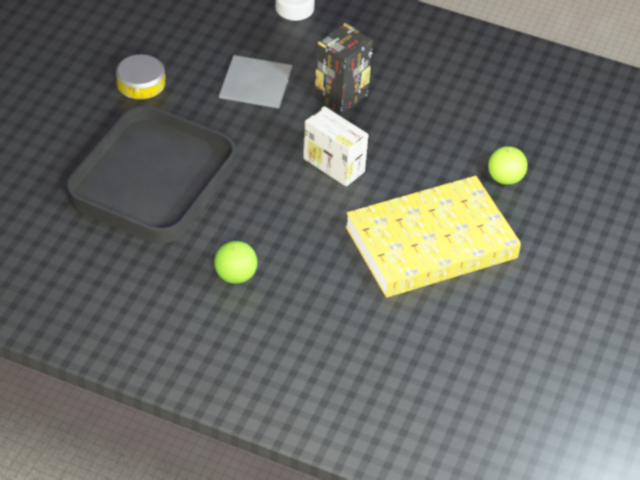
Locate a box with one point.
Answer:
(335, 146)

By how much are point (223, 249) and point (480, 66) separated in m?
0.678

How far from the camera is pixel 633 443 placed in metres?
2.410

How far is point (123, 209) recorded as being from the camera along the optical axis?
105.31 inches

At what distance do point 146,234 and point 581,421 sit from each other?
0.752m

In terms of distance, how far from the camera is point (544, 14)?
14.606 feet

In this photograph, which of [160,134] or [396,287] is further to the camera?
[160,134]

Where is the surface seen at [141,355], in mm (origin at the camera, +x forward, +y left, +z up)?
(2480, 272, -176)

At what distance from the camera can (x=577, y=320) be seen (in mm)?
2563

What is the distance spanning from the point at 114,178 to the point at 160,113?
6.03 inches

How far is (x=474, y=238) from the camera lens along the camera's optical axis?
8.606 ft

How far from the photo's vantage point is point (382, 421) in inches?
95.18

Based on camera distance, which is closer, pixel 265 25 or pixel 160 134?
pixel 160 134

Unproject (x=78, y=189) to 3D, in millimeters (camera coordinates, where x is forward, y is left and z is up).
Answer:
(2700, 400, 84)

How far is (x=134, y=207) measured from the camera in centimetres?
267.9

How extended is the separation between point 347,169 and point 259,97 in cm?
25.5

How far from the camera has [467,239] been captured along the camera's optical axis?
2.621 meters

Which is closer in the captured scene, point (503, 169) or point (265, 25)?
point (503, 169)
